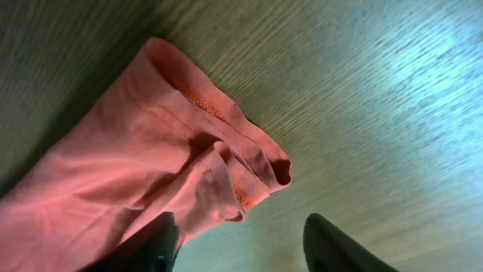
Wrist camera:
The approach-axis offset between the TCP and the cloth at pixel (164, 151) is 0.067 m.
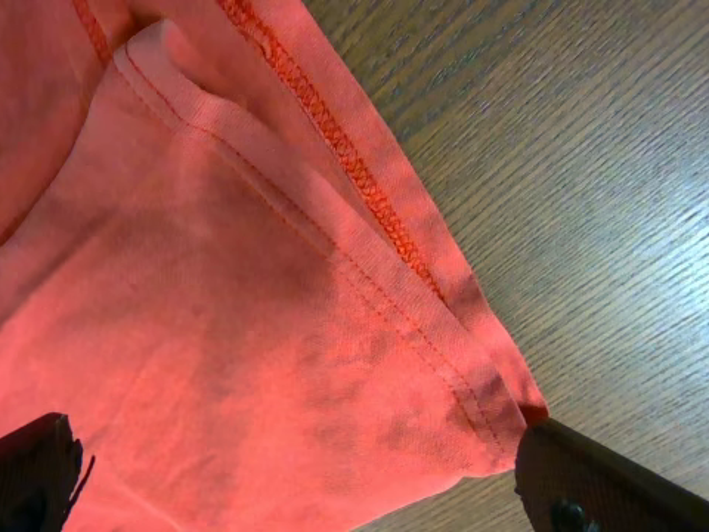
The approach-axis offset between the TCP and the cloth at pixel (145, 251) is 0.083 m.
